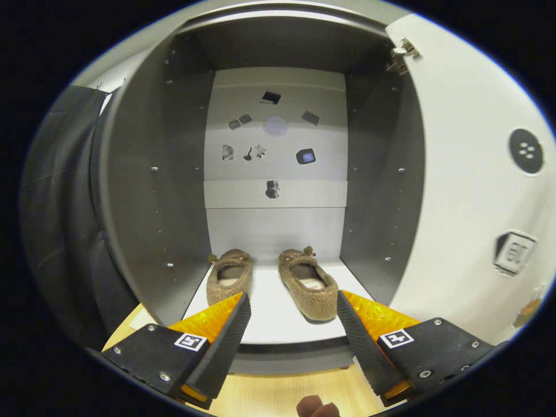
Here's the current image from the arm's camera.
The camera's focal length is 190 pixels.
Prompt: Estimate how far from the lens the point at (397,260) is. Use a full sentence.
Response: Measured from the camera, the point at (397,260) is 0.224 meters away.

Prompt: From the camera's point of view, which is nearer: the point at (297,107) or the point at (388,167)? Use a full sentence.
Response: In the depth comparison of the point at (297,107) and the point at (388,167), the closer one is the point at (388,167).

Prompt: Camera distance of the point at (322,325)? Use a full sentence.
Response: The distance between the lens and the point at (322,325) is 0.232 meters.

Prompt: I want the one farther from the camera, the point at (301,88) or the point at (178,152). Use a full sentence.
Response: As for the point at (301,88) and the point at (178,152), the farther away is the point at (301,88).

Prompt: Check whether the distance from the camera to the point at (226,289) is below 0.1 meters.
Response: No.

